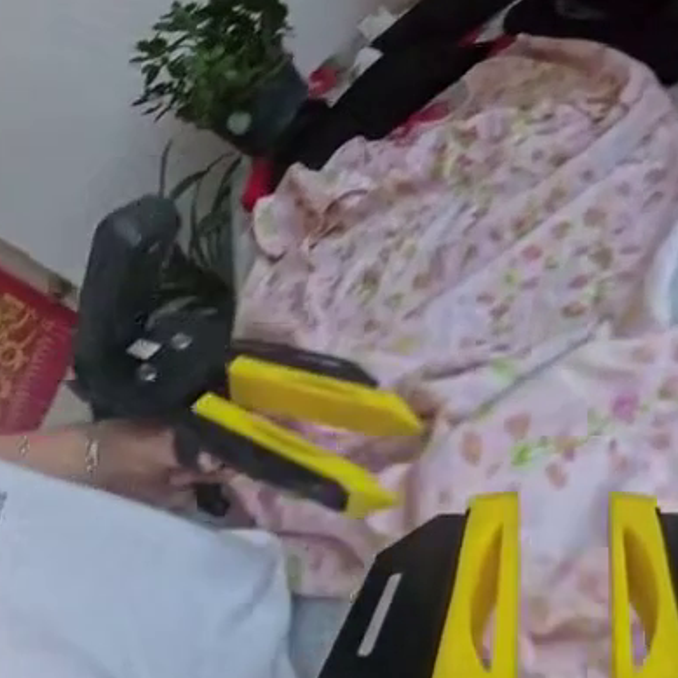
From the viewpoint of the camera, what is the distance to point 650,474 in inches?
8.16

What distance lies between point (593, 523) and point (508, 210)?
12.11 inches

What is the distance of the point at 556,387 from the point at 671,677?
0.786ft

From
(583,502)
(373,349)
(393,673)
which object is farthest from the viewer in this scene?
(373,349)

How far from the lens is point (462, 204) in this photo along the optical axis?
49.0 centimetres

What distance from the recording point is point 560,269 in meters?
0.347

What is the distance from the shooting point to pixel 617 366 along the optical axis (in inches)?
10.02

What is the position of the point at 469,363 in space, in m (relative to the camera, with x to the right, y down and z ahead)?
(0.091, 0.016, 0.344)

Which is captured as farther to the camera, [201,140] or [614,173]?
[201,140]

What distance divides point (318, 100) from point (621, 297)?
75.9cm

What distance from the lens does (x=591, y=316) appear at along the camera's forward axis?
11.78 inches

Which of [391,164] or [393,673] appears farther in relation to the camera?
[391,164]

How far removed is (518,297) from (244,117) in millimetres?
690

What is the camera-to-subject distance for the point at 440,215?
1.652 ft

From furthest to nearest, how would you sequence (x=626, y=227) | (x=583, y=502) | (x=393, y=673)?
(x=626, y=227) > (x=583, y=502) > (x=393, y=673)

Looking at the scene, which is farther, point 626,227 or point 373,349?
point 373,349

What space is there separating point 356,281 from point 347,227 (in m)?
0.114

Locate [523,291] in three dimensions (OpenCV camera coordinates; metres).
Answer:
(0.134, -0.040, 0.358)

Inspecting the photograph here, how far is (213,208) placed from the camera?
1309 millimetres

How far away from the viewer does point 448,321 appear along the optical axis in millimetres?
395

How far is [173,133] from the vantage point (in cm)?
127.3

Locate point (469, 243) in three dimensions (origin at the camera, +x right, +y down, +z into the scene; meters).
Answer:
(0.111, -0.089, 0.441)

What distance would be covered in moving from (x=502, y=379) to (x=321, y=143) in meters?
0.623
